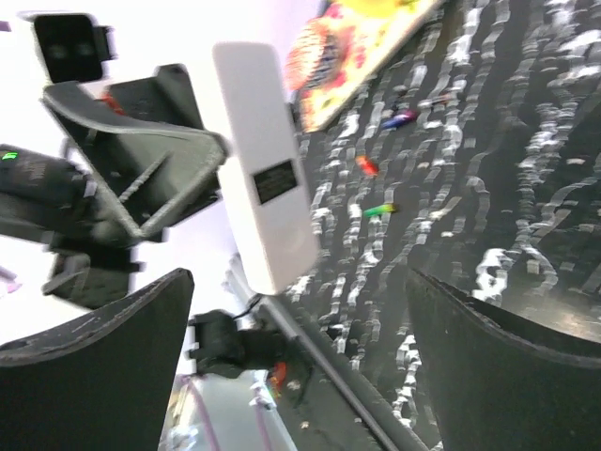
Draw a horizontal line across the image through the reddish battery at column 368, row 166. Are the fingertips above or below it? below
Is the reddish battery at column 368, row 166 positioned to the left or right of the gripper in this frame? right
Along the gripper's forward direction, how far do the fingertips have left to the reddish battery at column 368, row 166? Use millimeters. 301
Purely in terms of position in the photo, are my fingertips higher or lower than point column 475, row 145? lower
